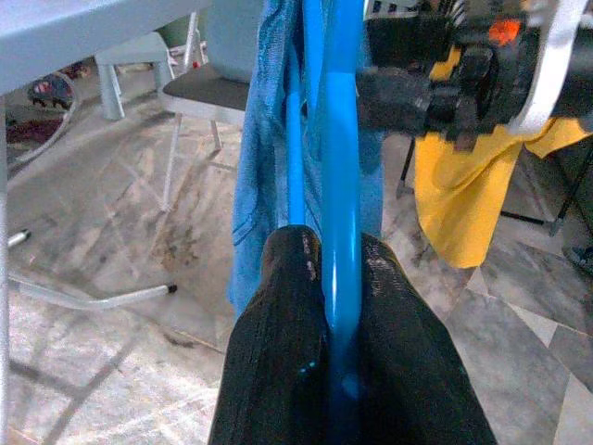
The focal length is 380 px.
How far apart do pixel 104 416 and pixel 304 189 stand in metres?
0.83

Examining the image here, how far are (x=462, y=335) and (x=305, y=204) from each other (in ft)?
3.20

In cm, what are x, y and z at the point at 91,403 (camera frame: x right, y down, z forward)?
(-42.8, 37.6, 77.0)

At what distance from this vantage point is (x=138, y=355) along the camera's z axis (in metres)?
0.85

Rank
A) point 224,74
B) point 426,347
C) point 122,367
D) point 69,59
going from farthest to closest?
point 224,74
point 122,367
point 69,59
point 426,347

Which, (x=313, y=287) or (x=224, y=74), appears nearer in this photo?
(x=313, y=287)

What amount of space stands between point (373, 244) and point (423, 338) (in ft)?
0.07

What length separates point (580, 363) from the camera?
3.103 ft

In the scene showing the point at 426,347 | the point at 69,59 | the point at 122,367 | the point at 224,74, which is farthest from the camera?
the point at 224,74

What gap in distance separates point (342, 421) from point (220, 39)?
112.3 cm

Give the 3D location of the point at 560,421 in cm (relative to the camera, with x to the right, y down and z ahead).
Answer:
(57.8, 44.6, 83.4)

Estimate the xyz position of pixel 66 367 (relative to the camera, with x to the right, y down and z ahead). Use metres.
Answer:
(-0.508, 0.320, 0.815)

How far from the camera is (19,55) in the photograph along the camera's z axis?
12.17 inches

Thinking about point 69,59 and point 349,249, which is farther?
point 69,59

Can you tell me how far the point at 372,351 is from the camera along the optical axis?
0.06m

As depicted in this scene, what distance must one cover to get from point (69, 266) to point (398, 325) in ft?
3.73

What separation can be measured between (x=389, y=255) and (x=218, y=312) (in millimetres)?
924

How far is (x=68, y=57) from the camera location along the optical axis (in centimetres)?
35.0

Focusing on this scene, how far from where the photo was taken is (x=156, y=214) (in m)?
1.18

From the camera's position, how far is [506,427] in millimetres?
811

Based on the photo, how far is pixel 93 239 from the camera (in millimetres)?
1078

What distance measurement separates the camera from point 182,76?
1.04m

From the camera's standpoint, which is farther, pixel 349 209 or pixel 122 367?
pixel 122 367
